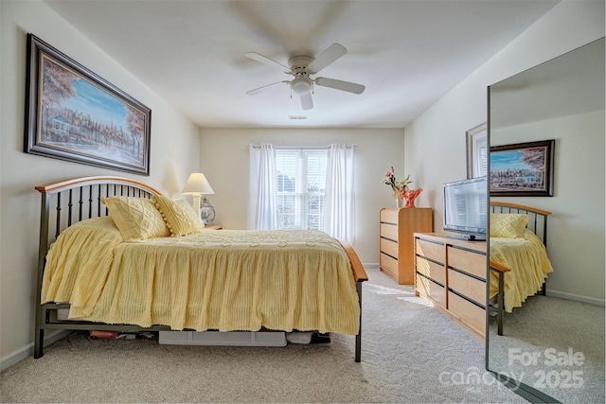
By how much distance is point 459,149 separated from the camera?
9.98 ft

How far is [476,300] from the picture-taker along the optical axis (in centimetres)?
213

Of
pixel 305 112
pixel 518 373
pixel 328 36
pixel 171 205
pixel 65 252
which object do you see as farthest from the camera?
pixel 305 112

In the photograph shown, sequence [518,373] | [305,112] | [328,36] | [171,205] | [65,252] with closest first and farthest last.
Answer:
1. [518,373]
2. [65,252]
3. [328,36]
4. [171,205]
5. [305,112]

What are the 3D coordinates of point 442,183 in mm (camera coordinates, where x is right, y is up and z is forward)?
(1823, 247, 3445)

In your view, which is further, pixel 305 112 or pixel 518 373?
pixel 305 112

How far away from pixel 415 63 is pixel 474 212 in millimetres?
1535

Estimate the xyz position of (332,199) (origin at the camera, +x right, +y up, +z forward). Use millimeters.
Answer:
(522, 50, 4617)

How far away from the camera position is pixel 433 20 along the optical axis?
1955 millimetres

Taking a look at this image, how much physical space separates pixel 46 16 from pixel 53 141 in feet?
2.90

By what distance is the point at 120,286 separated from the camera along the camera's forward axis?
5.93ft

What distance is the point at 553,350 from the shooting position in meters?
1.41

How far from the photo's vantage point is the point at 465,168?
2.94 meters

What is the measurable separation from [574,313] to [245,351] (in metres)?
1.96

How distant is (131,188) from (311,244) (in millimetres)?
2195

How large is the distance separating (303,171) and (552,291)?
12.1ft

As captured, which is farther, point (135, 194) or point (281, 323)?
point (135, 194)

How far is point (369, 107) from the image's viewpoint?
3.70m

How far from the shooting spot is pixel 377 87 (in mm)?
3078

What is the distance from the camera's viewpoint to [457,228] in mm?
2738

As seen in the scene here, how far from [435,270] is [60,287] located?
10.6 feet

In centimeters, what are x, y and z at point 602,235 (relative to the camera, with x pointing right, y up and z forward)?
(141, -16, 124)

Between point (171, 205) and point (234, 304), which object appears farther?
point (171, 205)
